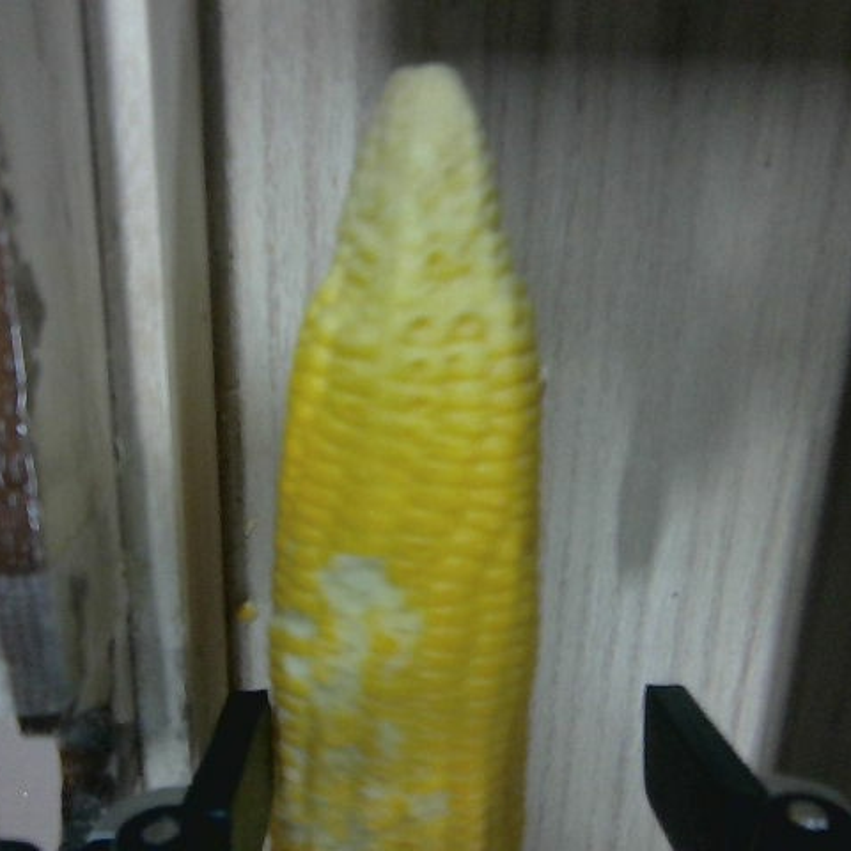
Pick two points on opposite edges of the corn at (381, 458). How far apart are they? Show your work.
Real size ≈ 4.0 cm
Edge pixels: (283, 457), (538, 460)
Size in the image = √((538 − 283)² + (460 − 457)²) = 255 px
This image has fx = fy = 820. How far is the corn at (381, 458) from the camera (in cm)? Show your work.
Distance = focal length × real size ÷ size in the image = 820 × 4.0 ÷ 255 = 12.9 cm
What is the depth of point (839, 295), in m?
0.202
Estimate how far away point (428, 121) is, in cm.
11.5
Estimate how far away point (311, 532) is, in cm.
12.7
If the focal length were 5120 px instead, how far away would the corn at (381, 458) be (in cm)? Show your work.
Distance = focal length × real size ÷ size in the image = 5120 × 4.0 ÷ 255 = 80.3 cm
